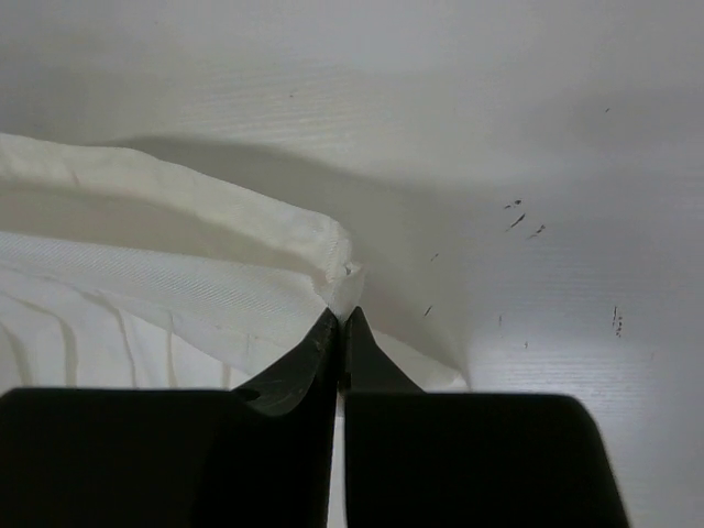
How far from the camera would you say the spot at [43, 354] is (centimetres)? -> 33.5 centimetres
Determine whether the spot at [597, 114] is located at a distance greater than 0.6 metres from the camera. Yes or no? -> No
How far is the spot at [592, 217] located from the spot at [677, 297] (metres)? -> 0.072 metres
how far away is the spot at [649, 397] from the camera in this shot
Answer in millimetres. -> 276 millimetres
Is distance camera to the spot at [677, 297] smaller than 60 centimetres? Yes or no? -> Yes
